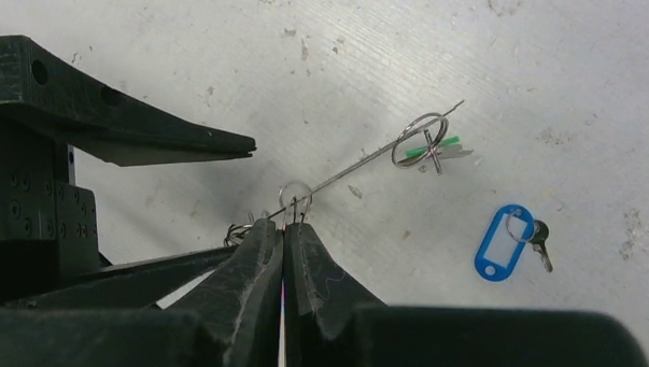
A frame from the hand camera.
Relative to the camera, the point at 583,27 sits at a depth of 0.275 meters.
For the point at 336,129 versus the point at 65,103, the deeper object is the point at 336,129.
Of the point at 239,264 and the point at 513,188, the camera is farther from the point at 513,188.
